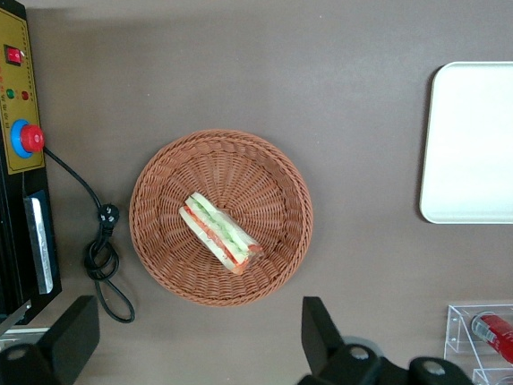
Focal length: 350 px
Find the sandwich. Give the pixel, then the depth in cm.

(218,232), 51.7 centimetres

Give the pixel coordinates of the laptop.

I don't see any laptop in this image.

Find the round reddish-brown wicker basket and give the pixel.

(271,175)

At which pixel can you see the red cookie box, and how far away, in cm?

I can't find the red cookie box in this picture.

